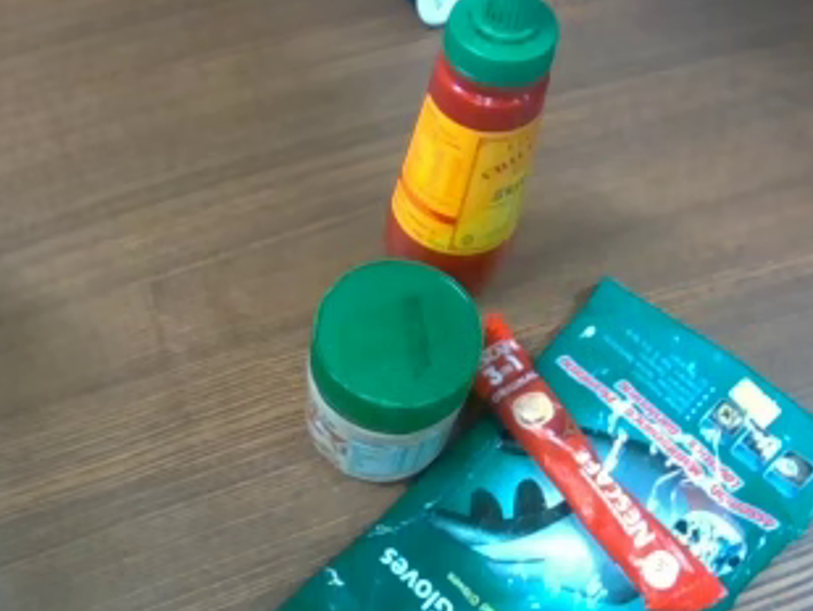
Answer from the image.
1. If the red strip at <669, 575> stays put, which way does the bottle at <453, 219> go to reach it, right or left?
Right
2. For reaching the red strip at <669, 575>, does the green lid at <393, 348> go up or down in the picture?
Down
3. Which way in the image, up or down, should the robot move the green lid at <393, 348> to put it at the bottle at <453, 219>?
Up
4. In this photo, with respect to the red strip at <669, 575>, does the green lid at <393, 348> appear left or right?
Left
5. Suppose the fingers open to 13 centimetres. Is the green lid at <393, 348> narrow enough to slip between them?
Yep
